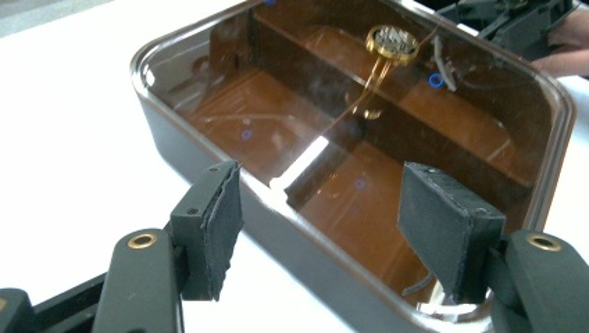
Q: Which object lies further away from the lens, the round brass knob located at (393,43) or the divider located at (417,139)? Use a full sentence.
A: Of the round brass knob located at (393,43) and the divider located at (417,139), the one sitting further away is the divider.
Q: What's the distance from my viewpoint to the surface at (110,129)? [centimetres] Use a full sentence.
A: The distance between the lens and the surface at (110,129) is 23 centimetres.
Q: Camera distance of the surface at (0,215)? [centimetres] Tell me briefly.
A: The surface at (0,215) sits 18 centimetres from the camera.
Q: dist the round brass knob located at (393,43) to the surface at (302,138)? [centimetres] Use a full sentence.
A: The direct distance between the round brass knob located at (393,43) and the surface at (302,138) works out to 10 centimetres.
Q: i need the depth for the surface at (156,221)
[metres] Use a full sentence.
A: The camera sees the surface at (156,221) at a depth of 0.19 metres.
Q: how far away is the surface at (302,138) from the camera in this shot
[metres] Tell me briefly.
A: The depth of the surface at (302,138) is 0.25 metres.
